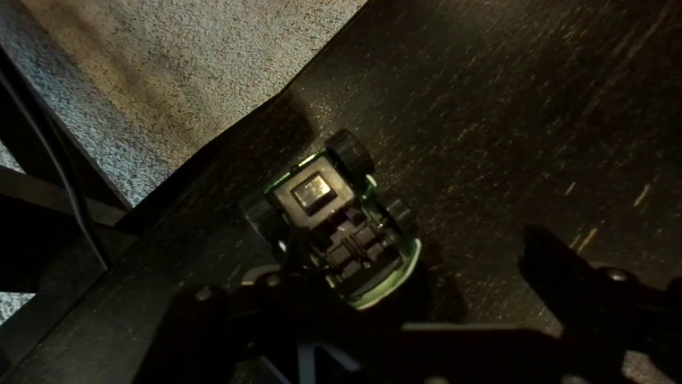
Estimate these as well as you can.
Which would the camera see as farther away: pixel 174,90 or pixel 292,229?
Pixel 174,90.
How far does the camera sit from the toy car at 341,224? Give it in cm.
16 cm.
Estimate how far pixel 221,52 lies from the toy car at 341,224 in the physical scene. Give it in cm.
67 cm.
Length of the straight line joining pixel 292,229 and pixel 163,84? Give it in cm.
69 cm.
how far apart pixel 602,39 and pixel 25,64
Give it in cm.
95 cm.
What is the distance between pixel 174,90 and pixel 533,150, measured point to point? Give it in cm.
66 cm.
